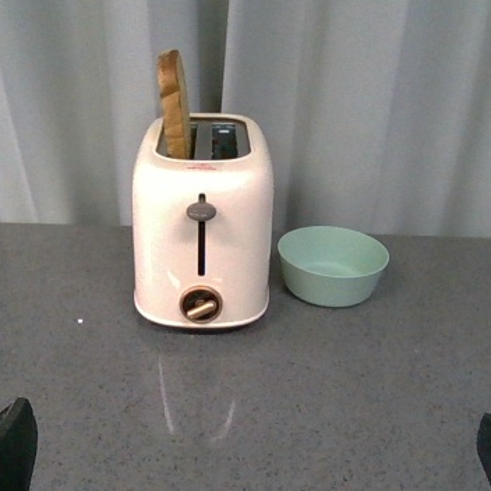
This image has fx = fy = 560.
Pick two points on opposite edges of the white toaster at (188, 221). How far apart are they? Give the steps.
True size ≈ 12.1 cm
Edges: (133, 221), (271, 221)
Size in the image = 271 − 133 = 138 px
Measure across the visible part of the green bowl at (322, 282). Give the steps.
True size ≈ 11.5 cm
Edges: (282, 266), (385, 266)
Size in the image = 385 − 282 = 103 px
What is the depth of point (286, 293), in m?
0.623
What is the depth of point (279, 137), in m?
0.696
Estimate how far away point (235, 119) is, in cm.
62.8
